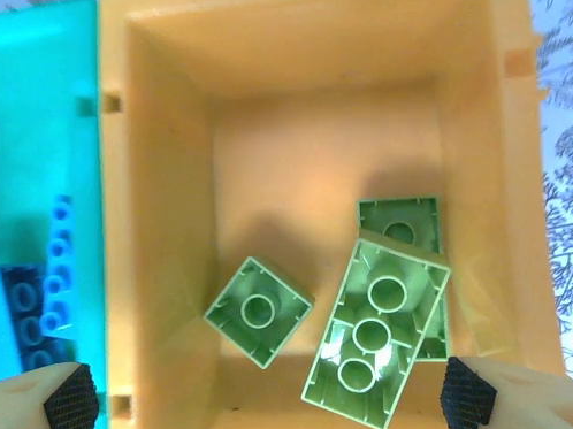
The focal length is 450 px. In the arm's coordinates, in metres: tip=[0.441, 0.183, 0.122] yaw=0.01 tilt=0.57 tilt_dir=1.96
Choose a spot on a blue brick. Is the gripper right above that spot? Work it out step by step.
Blue brick: at (0, 297)
Spot straight below the gripper: (321, 311)
Offset right in the picture: about -0.134 m
Offset up in the picture: about 0.009 m
Picture right, in the arm's axes = (cos(yaw), sin(yaw)) = (cos(0.01), sin(0.01)) = (1.000, 0.010)
Picture up, in the arm's axes = (-sin(yaw), cos(yaw)) = (-0.010, 1.000)
Move = offset right * picture right + offset up * picture up = -0.134 * (1.000, 0.010) + 0.009 * (-0.010, 1.000) = (-0.134, 0.008) m
Target = tip + move = (0.441, 0.183) + (-0.134, 0.008) = (0.307, 0.191) m
Distance to move = sqrt((-0.134)^2 + 0.008^2) = 0.134 m
Lined up (within 0.02 m)? 0.134 >= 0.02, so no
